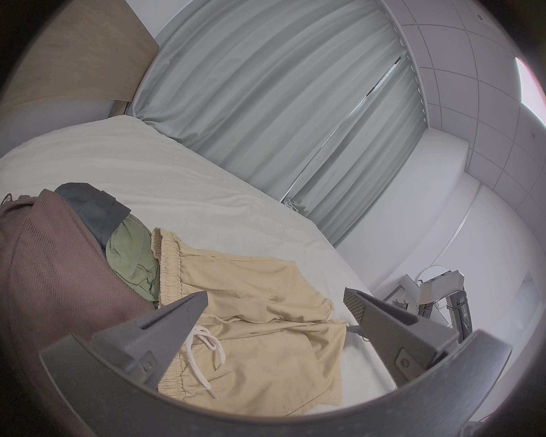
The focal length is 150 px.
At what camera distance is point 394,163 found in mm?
1616

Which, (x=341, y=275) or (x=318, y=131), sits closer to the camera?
(x=341, y=275)

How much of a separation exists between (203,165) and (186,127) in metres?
0.321

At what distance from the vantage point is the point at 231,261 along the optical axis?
34.8 cm

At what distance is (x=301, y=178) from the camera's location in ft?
4.451

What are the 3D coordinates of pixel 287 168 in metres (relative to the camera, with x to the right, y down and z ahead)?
(0.131, -0.438, 1.246)

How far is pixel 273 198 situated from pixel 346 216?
107.3 cm

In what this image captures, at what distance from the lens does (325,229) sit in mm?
1861

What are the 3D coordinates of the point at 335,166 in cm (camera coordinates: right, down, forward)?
(61.7, -51.8, 133.7)

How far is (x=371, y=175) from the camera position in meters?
1.593

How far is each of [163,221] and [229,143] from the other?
0.880 m

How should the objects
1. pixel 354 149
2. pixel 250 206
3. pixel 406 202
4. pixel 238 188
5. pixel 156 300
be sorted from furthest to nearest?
pixel 406 202
pixel 354 149
pixel 238 188
pixel 250 206
pixel 156 300

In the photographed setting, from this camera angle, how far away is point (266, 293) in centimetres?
24.5

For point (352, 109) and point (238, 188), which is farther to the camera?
point (352, 109)

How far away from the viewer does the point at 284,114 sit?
95.2cm

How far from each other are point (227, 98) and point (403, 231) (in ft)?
8.358

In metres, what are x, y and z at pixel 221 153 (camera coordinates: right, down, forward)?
(-0.377, -0.476, 0.995)

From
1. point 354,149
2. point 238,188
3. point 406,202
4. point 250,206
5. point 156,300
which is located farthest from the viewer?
point 406,202

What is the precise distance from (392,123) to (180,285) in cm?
221.9

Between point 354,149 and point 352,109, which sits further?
point 354,149

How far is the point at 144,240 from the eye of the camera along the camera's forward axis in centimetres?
19.0

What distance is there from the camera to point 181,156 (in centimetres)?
67.2

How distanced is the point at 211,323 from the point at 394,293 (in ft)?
8.726
